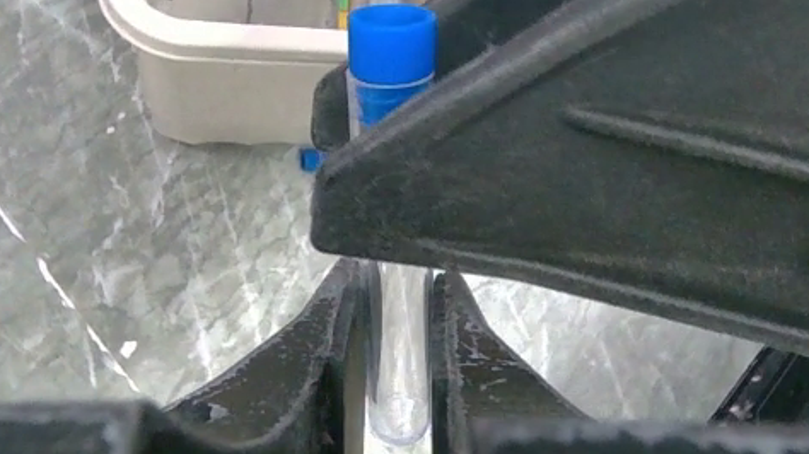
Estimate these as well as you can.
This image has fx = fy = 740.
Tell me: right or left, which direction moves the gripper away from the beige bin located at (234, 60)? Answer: right
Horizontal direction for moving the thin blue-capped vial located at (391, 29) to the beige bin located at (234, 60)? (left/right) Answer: left
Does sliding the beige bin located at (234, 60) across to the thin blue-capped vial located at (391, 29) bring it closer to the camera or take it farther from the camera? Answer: closer
